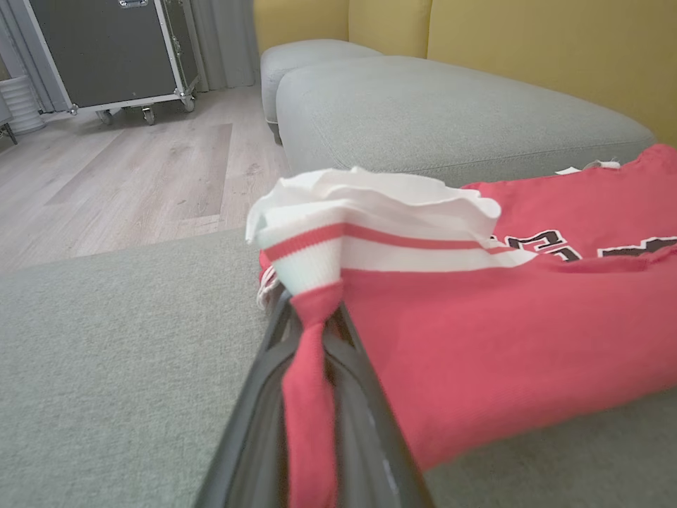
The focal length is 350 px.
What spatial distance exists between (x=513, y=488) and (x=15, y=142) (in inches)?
117.94

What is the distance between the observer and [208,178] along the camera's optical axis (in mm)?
1375

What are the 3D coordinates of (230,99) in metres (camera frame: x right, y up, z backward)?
(-0.837, 1.197, -2.637)

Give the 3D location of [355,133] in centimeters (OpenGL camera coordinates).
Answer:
(2.6, 20.0, -58.7)

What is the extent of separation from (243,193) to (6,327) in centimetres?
106.6

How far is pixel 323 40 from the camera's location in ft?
7.05

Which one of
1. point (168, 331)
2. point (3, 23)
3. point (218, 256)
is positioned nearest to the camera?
point (168, 331)

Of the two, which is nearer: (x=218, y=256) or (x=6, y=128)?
(x=218, y=256)

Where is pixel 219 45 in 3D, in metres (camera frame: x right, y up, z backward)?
(-1.017, 1.789, -2.914)

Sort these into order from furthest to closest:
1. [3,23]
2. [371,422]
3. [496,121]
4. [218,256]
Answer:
[3,23]
[496,121]
[218,256]
[371,422]

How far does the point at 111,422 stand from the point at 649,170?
1.566 ft

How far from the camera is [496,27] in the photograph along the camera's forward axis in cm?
100.8

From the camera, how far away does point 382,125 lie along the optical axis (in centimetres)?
58.6

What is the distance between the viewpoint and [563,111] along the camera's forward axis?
1.971 feet

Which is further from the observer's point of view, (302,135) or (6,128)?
(6,128)

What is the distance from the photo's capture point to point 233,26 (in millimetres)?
2867

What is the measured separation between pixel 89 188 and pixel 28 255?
494 mm

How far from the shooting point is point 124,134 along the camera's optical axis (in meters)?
2.00

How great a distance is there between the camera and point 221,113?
2270 millimetres

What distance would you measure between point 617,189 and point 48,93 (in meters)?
3.82

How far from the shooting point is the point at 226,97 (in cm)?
274.0

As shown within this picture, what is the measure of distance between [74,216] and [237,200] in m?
0.59
